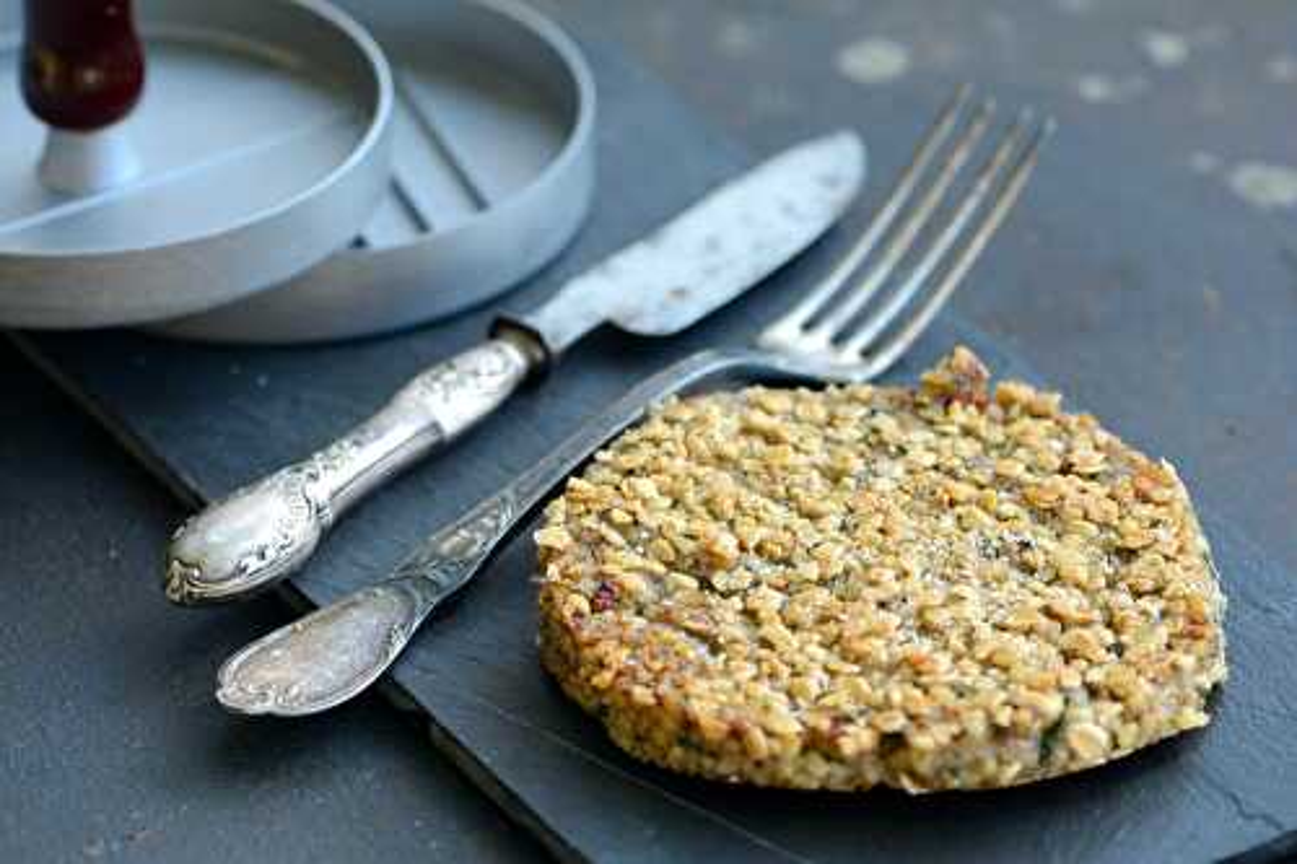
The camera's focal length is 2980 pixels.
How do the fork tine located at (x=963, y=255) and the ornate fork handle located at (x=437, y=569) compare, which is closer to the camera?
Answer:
ornate fork handle
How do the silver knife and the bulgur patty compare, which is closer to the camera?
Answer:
bulgur patty
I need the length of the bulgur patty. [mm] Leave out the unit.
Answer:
108
